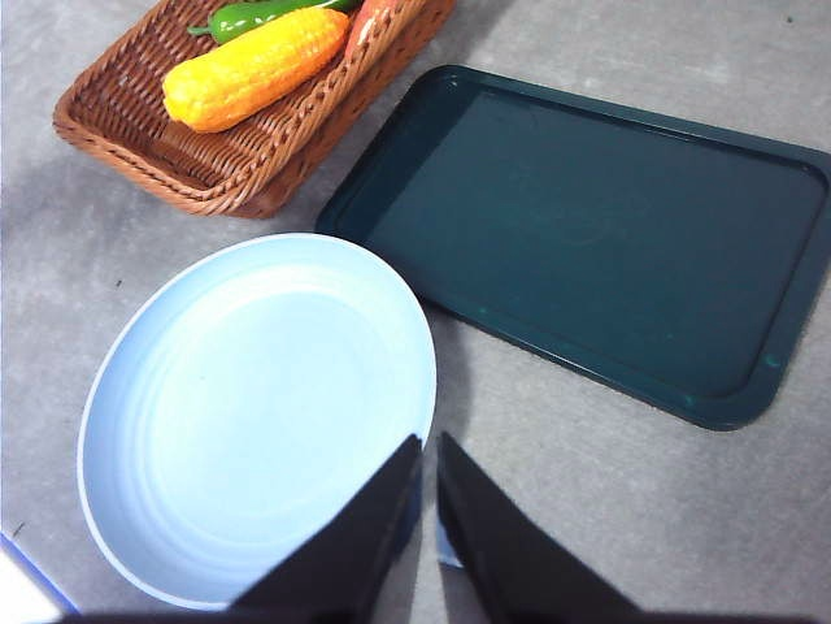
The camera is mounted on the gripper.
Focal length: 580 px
**how much up/down does the arm need to go, in the gripper's own frame, to face the yellow cob straight on
Answer in centimetres. Just the number. Count up as positive.**
+8.1

**What left/right and up/down correction puts the basket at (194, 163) dead ahead of the jaws (centimetres)? Just the number. Use signs: + is right and up.**
-16.1, +2.0

**Distance the end effector must still advance to draw level with the flat dark tray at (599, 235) (centimetres)? Just the number.**
20.6

**The flat dark tray: left or right of the hand?**
right

**What is the current distance between the fingertips and the plate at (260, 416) (centimetres)? Just the number.**
22.1

**Would the hand remain short of the basket following a 70 cm forward move along its axis? Return a boolean.**
false

